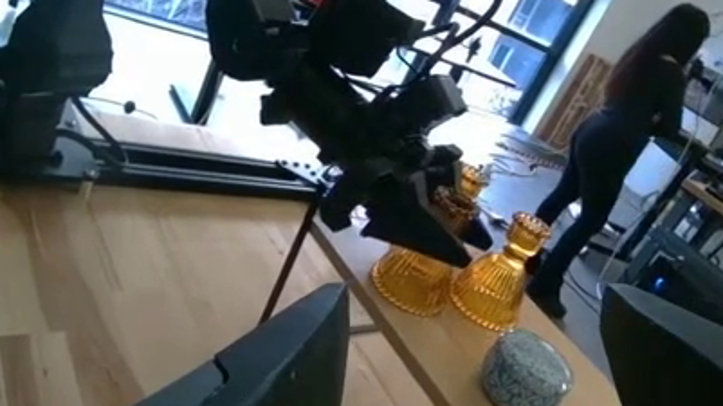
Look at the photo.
**Which sits further from the lens, the point at (713,280) or the point at (583,76)?**
the point at (583,76)

**camera to the point at (399,190) distance pls
A rough figure will do.**
0.4 m

**Quick one: depth of the point at (547,24)? A rough figure will do.**
5.0 m

**How much more remote from the camera is the point at (525,179) than the point at (320,304)? A rough figure will do.**
4.3 m

**what depth is the point at (543,85) at
A rough figure will do.**
5.2 m

